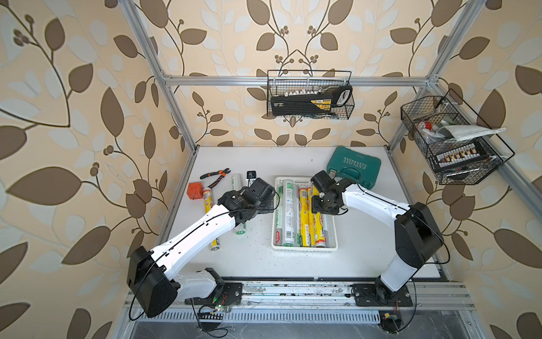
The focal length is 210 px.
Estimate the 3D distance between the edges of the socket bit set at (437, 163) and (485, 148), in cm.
12.7
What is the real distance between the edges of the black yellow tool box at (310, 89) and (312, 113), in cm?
9.5
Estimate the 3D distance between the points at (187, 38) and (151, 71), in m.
0.219
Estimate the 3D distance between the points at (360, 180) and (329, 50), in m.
0.601
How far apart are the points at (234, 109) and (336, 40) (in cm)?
55.7
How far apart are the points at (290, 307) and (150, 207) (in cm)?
68.7
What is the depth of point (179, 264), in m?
0.416
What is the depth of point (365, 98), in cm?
101.4
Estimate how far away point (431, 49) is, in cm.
84.1
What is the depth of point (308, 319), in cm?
71.1
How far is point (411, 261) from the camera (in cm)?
48.2
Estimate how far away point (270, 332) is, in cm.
68.9
